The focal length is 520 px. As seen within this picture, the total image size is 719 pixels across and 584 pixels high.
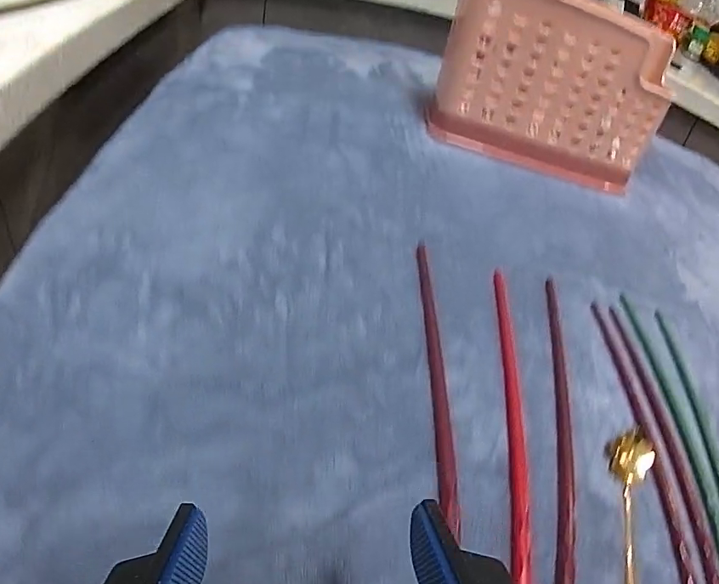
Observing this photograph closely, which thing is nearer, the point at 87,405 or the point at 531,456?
the point at 87,405

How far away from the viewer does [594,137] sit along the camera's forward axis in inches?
14.92

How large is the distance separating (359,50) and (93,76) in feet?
0.87

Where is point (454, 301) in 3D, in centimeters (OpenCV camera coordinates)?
(5.0, 0.4, 27.5)

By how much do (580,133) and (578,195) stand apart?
0.05m

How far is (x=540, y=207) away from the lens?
0.36 metres

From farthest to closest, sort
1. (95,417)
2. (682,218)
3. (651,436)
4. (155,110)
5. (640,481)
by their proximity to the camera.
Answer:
(682,218) > (155,110) > (651,436) > (640,481) > (95,417)

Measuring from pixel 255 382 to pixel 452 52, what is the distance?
286 millimetres

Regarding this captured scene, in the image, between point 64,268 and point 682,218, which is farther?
point 682,218

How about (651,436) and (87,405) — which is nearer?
(87,405)

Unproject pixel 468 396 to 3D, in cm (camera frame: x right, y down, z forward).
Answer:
(5.1, 4.7, 23.4)

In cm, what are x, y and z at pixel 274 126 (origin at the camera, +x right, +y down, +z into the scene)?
(-5.9, -12.3, 36.7)

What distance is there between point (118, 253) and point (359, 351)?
0.448ft

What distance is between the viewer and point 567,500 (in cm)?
20.4

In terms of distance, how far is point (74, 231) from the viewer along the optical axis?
0.26 meters

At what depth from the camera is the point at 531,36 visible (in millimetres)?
326

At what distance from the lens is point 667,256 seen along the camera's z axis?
367 mm

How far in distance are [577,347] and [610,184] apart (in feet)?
0.69

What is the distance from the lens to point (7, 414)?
7.13 inches

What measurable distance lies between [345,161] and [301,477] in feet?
0.73

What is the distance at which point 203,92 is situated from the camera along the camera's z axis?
0.39 m

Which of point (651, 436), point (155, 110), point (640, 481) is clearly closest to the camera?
point (640, 481)

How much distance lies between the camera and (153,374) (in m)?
0.21
